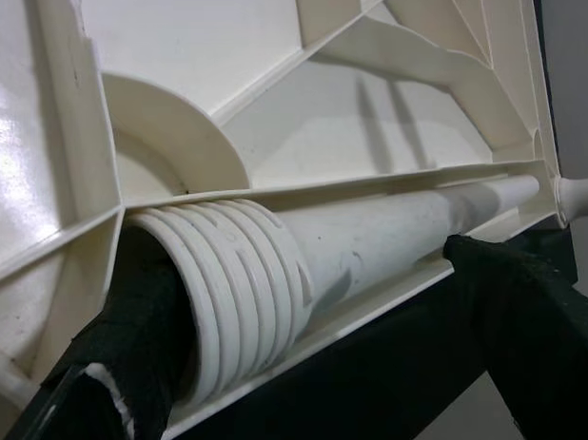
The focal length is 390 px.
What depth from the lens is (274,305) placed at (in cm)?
8.5

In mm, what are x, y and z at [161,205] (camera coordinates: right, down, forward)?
(-30, -3, 87)

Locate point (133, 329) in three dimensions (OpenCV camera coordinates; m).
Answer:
(-0.026, 0.018, 0.063)

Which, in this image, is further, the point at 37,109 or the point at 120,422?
the point at 37,109

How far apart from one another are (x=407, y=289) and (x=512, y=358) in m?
0.084

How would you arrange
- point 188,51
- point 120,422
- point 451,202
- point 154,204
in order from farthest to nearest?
point 451,202 → point 188,51 → point 154,204 → point 120,422

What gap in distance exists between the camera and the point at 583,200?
36.6cm

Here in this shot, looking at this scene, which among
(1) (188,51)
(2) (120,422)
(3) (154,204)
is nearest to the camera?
(2) (120,422)

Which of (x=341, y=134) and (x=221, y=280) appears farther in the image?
(x=341, y=134)

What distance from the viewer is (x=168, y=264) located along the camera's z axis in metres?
0.075

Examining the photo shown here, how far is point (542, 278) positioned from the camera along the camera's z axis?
0.236 ft

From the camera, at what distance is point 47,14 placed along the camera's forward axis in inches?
3.61

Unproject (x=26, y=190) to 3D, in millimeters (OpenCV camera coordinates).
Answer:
(-59, -7, 86)

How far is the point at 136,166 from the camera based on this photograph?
0.370ft

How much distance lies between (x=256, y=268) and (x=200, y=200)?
0.081 ft

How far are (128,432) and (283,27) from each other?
0.149 metres

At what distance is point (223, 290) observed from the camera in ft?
0.251

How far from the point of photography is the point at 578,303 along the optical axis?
0.217 feet

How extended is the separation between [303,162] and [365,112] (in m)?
0.056

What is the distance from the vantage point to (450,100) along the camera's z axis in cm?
28.1

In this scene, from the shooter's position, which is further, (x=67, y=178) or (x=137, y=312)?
(x=67, y=178)

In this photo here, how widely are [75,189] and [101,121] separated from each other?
1.8 centimetres

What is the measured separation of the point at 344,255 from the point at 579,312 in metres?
0.062
